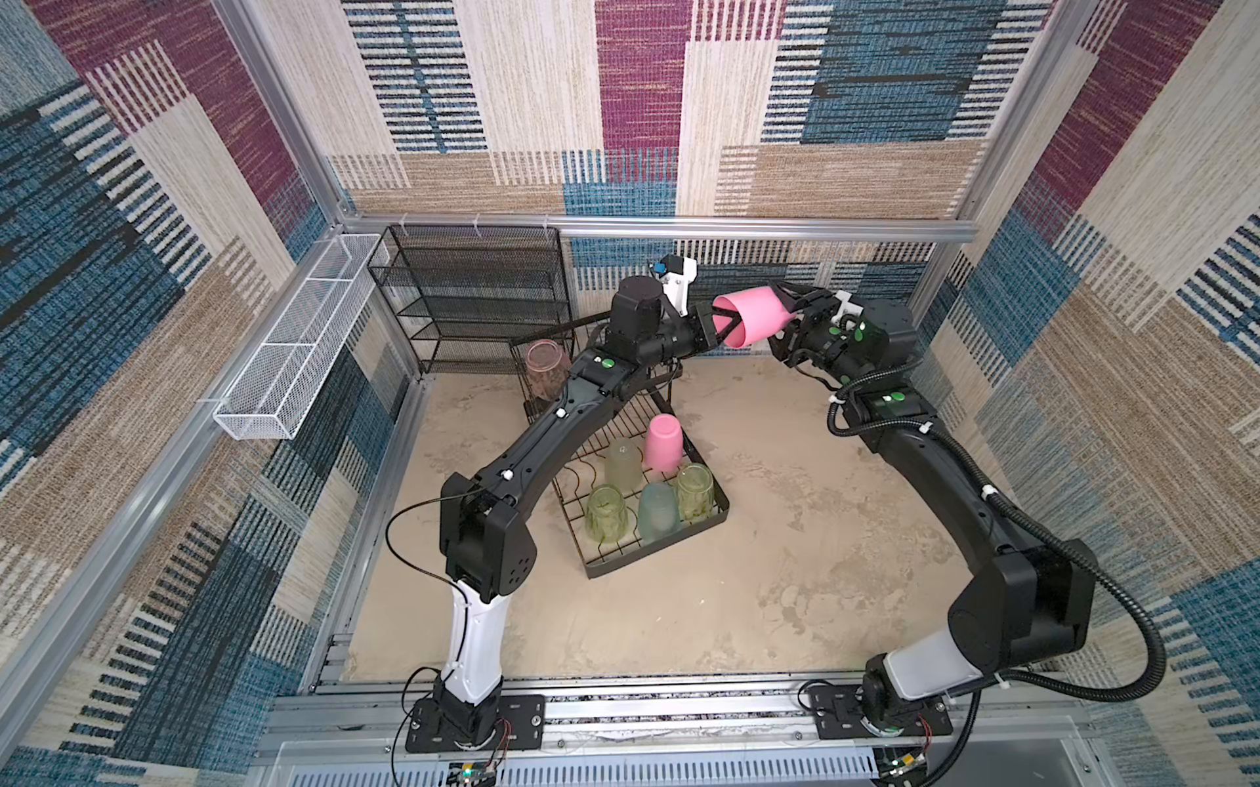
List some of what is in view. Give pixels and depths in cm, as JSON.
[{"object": "pink cup left edge", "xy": [665, 431], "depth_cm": 94.5}, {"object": "green cup", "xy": [607, 514], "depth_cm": 88.6}, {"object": "pale green translucent cup", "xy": [624, 456], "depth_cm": 92.7}, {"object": "teal translucent cup", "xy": [659, 507], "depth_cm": 85.5}, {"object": "bright green translucent cup", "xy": [694, 487], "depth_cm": 89.3}, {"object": "black mesh shelf unit", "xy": [453, 292], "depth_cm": 111.4}]
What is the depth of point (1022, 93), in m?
0.80
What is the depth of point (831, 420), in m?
0.63
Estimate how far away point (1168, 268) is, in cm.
61.4
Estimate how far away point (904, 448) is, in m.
0.56
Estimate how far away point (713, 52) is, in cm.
75.9
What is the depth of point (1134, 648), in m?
0.68
